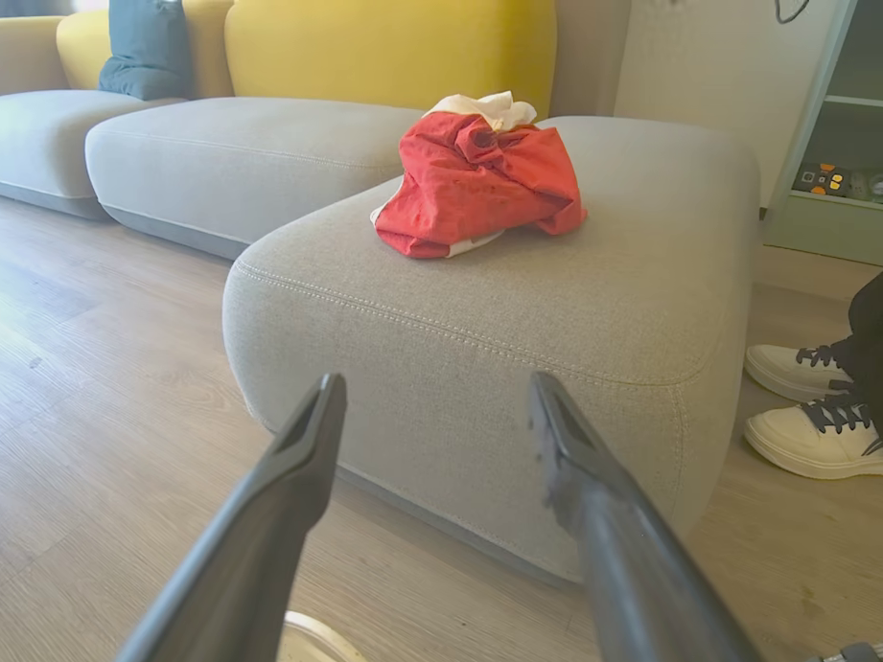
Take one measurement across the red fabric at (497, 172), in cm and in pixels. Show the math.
True size ~ 18.3 cm
Edges: (397, 192), (569, 159)
Size in the image = sqrt((569 - 397)**2 + (192 - 159)**2) = 175 px
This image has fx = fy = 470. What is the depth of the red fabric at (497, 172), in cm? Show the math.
Distance = focal length * true size / size in the image = 470 * 18.3 / 175 = 49.1 cm
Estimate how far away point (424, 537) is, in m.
0.631
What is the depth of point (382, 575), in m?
0.587
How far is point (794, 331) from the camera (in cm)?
108.4
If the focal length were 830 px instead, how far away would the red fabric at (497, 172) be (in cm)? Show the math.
Distance = focal length * true size / size in the image = 830 * 18.3 / 175 = 86.8 cm
